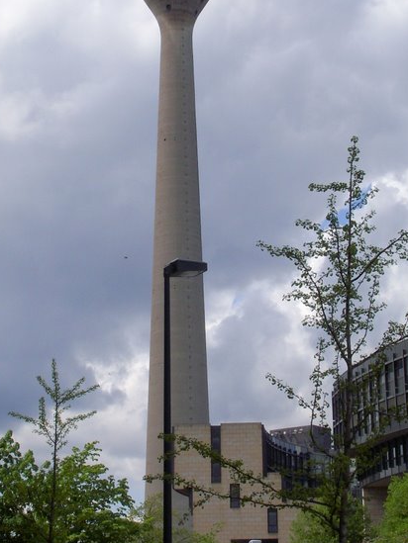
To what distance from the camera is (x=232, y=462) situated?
15.2m

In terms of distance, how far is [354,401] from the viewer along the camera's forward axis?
14865 mm

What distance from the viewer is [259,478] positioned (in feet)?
49.5

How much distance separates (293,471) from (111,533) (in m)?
23.0

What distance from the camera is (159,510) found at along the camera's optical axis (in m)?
57.9

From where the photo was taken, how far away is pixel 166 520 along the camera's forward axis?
1707 centimetres

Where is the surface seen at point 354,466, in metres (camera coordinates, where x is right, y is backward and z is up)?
(2.17, -15.04, -2.81)

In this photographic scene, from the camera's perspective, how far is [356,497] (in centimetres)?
1786

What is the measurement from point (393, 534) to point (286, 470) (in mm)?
51804

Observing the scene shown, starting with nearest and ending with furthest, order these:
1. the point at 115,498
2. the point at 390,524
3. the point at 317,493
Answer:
the point at 317,493, the point at 115,498, the point at 390,524

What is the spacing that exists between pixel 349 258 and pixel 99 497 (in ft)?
72.2

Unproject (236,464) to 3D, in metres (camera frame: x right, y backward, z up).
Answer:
(0.47, -15.28, -2.84)

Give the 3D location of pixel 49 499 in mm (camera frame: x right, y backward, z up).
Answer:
(-3302, -21991, -4853)

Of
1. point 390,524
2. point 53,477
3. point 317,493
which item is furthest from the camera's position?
point 390,524

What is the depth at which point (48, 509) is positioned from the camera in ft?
74.0

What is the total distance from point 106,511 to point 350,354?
1814 centimetres

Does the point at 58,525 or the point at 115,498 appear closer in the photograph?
the point at 58,525

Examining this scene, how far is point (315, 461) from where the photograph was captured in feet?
48.6

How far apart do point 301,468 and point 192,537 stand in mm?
30586

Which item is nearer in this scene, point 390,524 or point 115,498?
point 115,498

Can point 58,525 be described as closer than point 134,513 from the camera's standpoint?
Yes

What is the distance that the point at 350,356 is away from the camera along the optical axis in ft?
48.6

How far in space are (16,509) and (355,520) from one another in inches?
430
